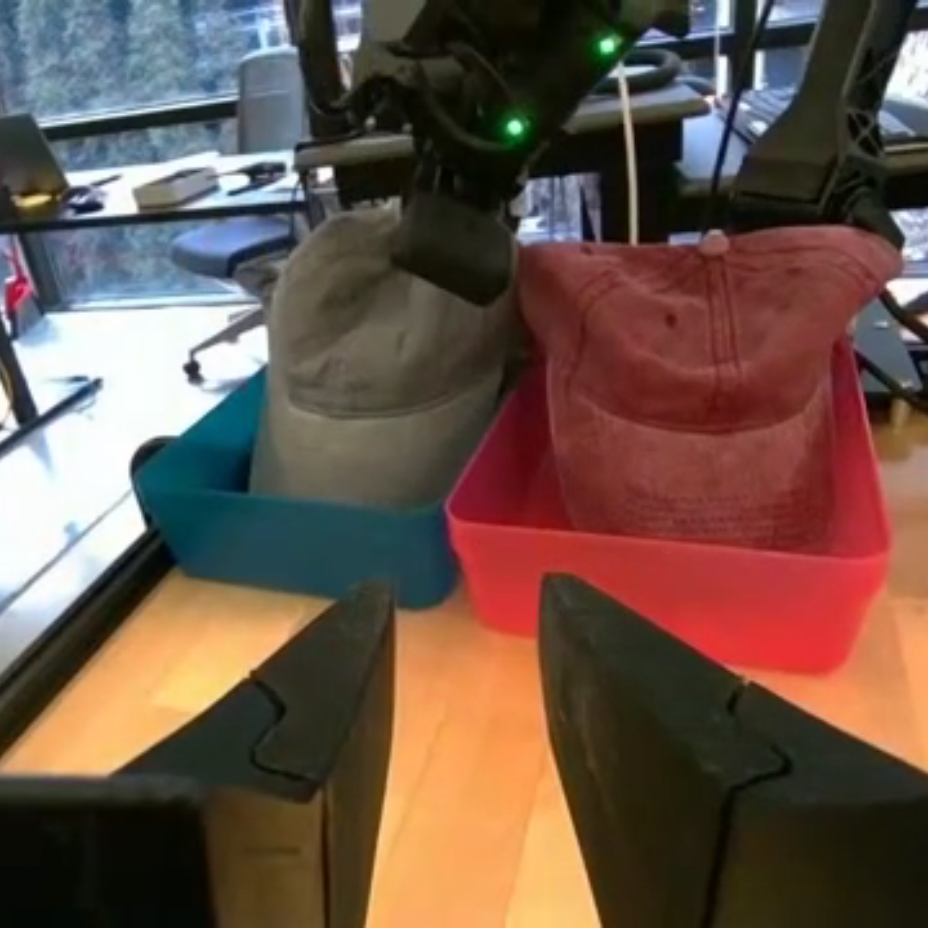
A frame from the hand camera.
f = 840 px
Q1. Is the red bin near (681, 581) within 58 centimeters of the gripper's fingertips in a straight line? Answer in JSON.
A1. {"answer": true}

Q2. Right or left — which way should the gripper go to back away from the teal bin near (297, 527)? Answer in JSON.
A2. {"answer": "right"}

